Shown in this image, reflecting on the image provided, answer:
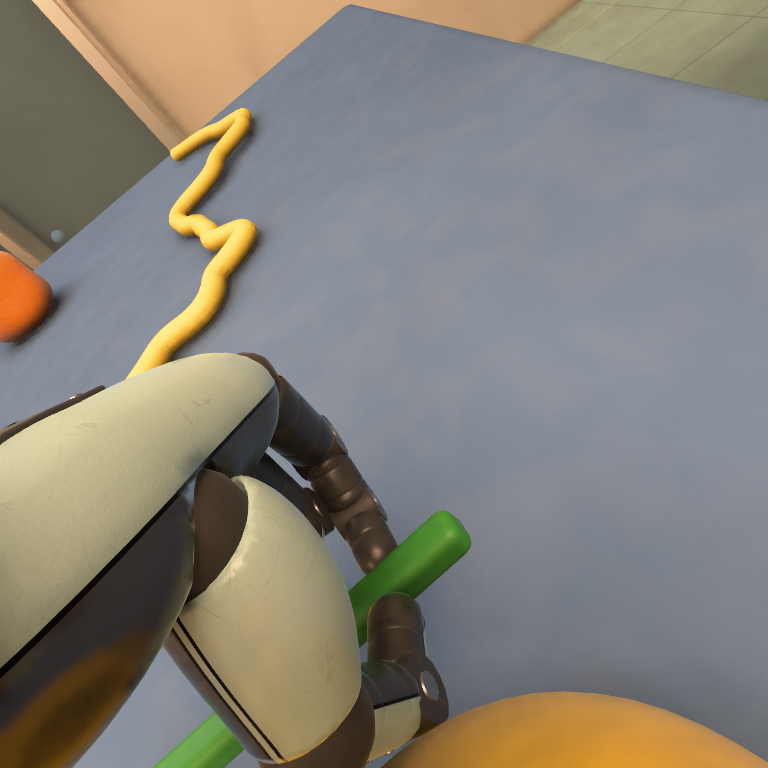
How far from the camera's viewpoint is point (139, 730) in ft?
0.886

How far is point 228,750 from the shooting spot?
16.5cm

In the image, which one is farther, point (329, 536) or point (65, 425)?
point (329, 536)

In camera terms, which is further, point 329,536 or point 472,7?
point 472,7

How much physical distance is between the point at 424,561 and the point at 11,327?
0.904m

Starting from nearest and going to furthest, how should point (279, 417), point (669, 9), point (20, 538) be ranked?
point (20, 538) → point (279, 417) → point (669, 9)

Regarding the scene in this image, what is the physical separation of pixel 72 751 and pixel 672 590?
7.04 inches

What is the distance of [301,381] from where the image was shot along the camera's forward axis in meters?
0.376

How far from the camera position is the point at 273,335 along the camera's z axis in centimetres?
43.7

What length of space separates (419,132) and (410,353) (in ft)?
0.945

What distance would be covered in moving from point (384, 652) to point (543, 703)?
0.147 ft

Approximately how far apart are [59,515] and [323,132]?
0.696m

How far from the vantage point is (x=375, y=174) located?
1.694 ft

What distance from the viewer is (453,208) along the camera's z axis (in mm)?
403

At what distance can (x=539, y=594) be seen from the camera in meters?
0.204

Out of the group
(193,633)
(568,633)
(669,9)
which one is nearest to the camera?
(193,633)

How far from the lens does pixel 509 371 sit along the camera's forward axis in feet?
0.913

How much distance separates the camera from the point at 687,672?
16.7 centimetres

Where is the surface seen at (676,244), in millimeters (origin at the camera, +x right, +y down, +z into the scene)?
(141, -67, 269)

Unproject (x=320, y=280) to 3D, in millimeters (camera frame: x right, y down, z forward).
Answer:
(-51, -84, 449)

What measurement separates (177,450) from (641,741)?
86mm

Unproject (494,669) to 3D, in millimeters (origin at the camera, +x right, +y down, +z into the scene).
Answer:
(39, 101, 197)

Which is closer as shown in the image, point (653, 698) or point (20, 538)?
point (20, 538)
